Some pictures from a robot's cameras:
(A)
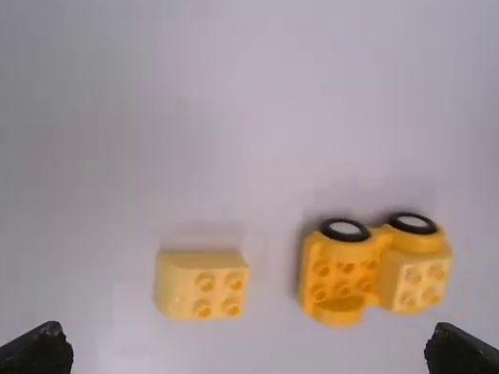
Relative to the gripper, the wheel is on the right.
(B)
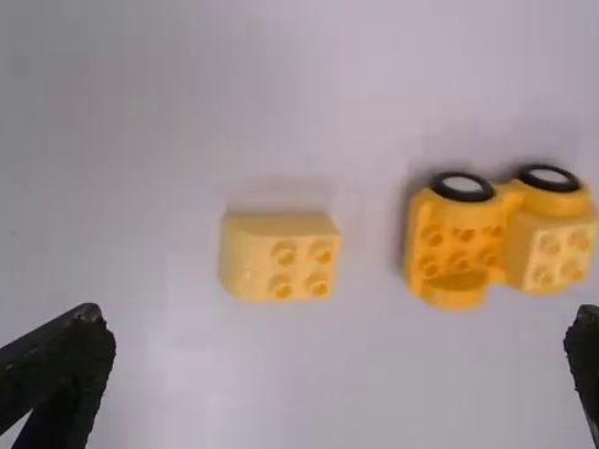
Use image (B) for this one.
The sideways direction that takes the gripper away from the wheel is left.
